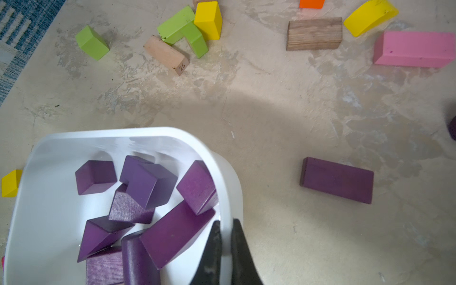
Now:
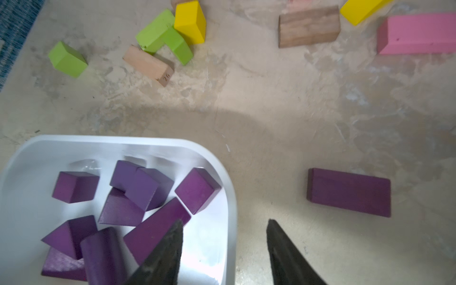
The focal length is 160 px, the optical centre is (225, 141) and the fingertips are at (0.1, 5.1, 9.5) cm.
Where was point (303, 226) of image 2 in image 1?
[294, 209]
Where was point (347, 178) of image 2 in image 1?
[336, 168]
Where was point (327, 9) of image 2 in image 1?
[332, 20]
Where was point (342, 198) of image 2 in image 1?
[330, 185]
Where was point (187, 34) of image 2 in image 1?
[205, 30]
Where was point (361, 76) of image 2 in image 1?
[357, 82]
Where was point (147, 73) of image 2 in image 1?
[164, 61]
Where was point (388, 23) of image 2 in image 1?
[384, 37]
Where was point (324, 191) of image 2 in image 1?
[315, 178]
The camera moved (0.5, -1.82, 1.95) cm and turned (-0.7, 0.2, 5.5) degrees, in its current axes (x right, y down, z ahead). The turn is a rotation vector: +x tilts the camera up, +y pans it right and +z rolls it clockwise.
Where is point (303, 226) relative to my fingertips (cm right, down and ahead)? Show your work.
In image 1: (294, 209)
Lens distortion: small
Corrected for the turn = (294, 209) rotated by (0.7, -0.2, -5.5) degrees = (299, 200)
Shift in y = 200 - 226 = -26 px
Pixels from centre = 200 - 141 = 59 px
Depth = (focal length * move down - pixels from centre * move ahead) / shift = (160 * (-1.82) - 59 * 1.95) / (-26) = (-291.2 - 115.05) / (-26) = -406.25 / (-26) = 15.6 cm
Right of the camera ~ 7.6 cm
Down from the camera ~ 7.7 cm
Offset = (right, down, depth) - fingertips = (7.6, 7.7, 15.6) - (0.1, 5.1, 9.5) = (7.5, 2.6, 6.1) cm
Between the fingers? no
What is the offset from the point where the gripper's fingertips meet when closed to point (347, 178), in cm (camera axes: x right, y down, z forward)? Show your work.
In image 1: (336, 168)
Lens distortion: small
Corrected for the turn = (336, 168) rotated by (0.7, -0.2, -5.5) degrees = (337, 155)
Shift in y = 155 - 178 = -23 px
Pixels from centre = 155 - 141 = 14 px
Depth = (focal length * move down - pixels from centre * move ahead) / shift = (160 * (-1.82) - 14 * 1.95) / (-23) = (-291.2 - 27.3) / (-23) = -318.5 / (-23) = 13.8 cm
Right of the camera ~ 10.5 cm
Down from the camera ~ 3.0 cm
Offset = (right, down, depth) - fingertips = (10.5, 3.0, 13.8) - (0.1, 5.1, 9.5) = (10.4, -2.1, 4.3) cm
Between the fingers? no
